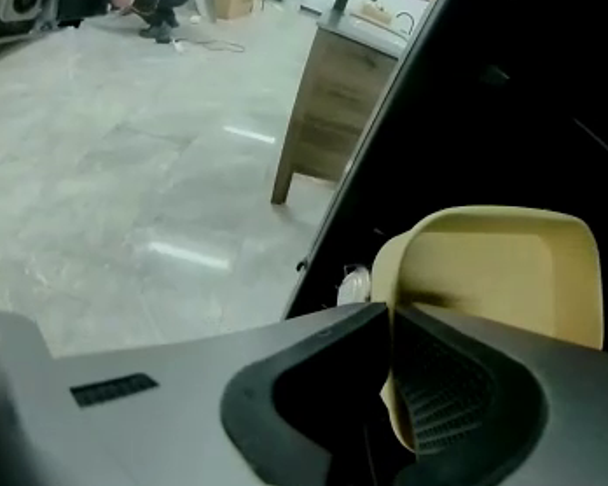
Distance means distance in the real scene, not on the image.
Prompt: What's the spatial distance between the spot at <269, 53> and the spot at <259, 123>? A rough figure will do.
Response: 5 ft

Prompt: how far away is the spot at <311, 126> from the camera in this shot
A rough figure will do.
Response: 3 ft

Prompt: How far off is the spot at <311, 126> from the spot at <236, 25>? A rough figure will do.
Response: 11 ft

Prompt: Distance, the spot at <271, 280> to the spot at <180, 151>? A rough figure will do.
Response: 3 ft

